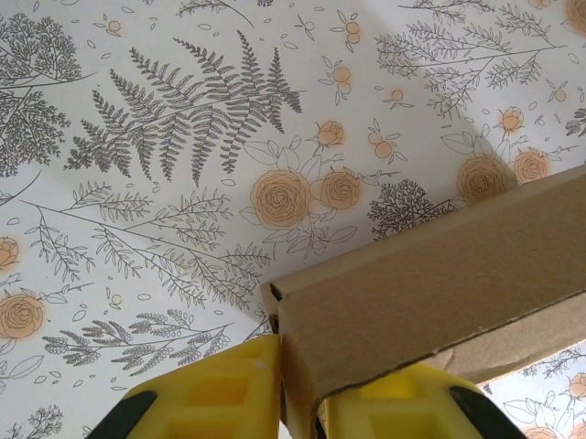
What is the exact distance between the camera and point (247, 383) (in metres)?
0.068

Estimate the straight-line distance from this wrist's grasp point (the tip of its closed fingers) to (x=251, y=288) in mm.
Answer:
142

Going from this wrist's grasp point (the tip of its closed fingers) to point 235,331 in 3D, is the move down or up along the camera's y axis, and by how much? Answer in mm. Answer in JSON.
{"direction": "down", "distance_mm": 37}

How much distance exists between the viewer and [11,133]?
0.222m

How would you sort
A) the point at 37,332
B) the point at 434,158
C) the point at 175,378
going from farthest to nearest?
the point at 434,158
the point at 37,332
the point at 175,378

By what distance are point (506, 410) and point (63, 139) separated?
1.144ft

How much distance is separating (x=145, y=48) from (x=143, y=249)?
135 millimetres

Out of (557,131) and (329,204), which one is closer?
(329,204)

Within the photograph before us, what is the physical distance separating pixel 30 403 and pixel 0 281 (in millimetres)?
75

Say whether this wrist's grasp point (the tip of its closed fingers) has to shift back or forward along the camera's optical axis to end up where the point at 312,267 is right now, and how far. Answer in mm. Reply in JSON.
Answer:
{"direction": "forward", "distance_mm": 141}

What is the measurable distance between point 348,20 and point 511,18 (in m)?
0.131

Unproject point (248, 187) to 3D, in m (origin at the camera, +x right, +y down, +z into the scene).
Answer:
(-0.032, -0.021, 0.237)

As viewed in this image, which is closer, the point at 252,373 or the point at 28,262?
the point at 252,373

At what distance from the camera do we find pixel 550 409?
25.0 centimetres

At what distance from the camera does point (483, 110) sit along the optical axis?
0.866ft

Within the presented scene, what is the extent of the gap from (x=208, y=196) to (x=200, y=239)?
29 mm

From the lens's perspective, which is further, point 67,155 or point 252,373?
point 67,155

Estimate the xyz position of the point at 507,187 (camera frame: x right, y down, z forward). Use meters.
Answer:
(0.156, -0.024, 0.261)

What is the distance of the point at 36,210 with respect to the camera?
0.220m

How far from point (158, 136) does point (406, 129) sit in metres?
0.171

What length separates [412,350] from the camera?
0.237ft

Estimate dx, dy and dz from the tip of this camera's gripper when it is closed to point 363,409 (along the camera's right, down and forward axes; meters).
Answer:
(0.009, -0.003, -0.036)

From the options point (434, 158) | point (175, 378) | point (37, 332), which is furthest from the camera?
point (434, 158)

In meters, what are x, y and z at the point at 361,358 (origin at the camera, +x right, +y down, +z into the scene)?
(0.013, 0.029, 0.074)

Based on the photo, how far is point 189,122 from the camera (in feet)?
0.776

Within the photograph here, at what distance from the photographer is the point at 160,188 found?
0.756ft

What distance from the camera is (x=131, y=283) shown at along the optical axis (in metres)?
0.223
